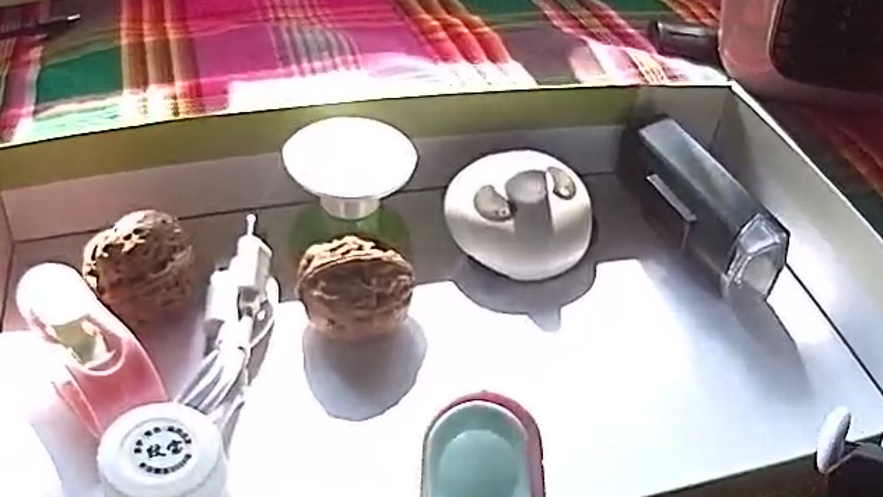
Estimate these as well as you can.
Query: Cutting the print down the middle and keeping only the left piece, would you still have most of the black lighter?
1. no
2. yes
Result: 1. no
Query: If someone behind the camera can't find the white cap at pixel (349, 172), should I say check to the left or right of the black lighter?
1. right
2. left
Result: 2. left
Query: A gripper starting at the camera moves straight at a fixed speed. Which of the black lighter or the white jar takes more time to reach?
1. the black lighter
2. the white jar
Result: 1. the black lighter
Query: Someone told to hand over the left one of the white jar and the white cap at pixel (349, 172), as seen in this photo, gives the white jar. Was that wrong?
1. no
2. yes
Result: 1. no
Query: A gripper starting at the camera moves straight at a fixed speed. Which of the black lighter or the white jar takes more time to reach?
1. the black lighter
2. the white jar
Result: 1. the black lighter
